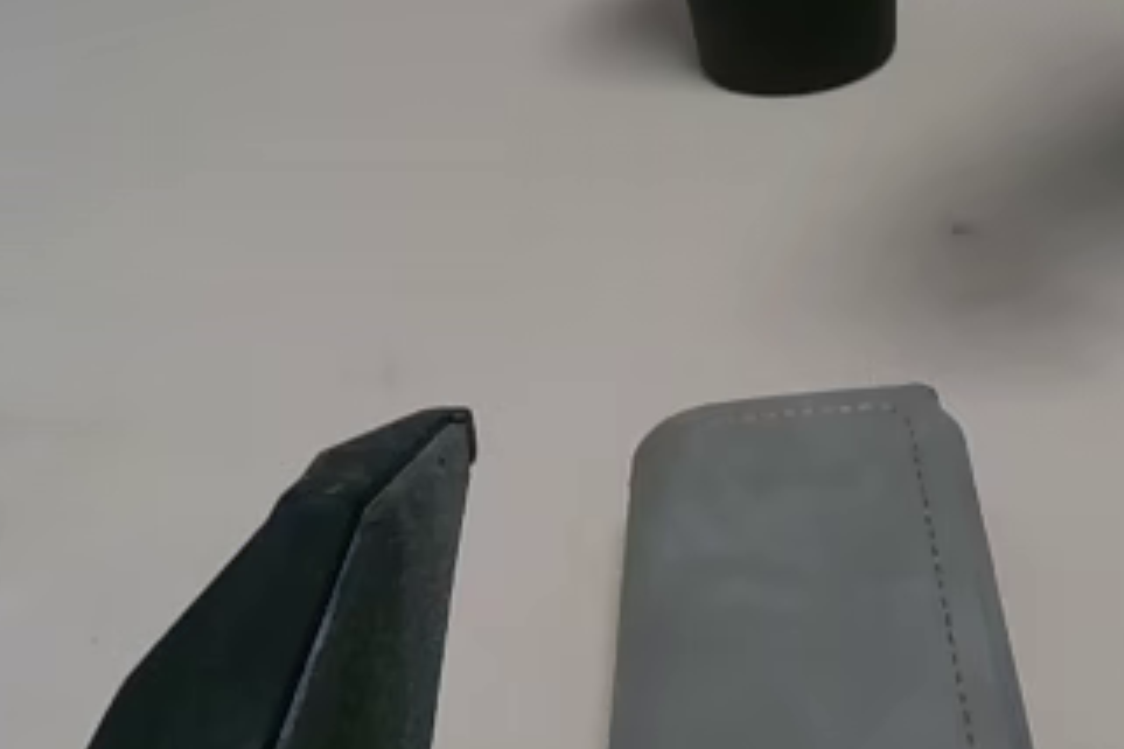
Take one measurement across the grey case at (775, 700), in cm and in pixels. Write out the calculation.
True span ≈ 5.7 cm
Edges: (614, 687), (1022, 720)
Span in pixels = √((1022 − 614)² + (720 − 687)²) = 409 px
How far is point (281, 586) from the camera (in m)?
0.089
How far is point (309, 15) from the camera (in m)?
0.520
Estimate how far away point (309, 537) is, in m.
0.093
